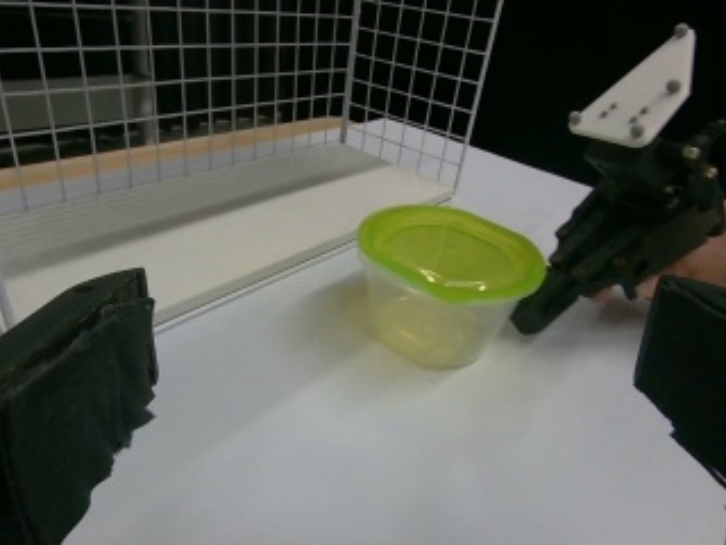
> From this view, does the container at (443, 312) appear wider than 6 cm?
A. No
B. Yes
B
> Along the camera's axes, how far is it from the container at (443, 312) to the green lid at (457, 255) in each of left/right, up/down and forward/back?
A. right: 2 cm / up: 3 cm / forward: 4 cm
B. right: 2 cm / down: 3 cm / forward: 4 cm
A
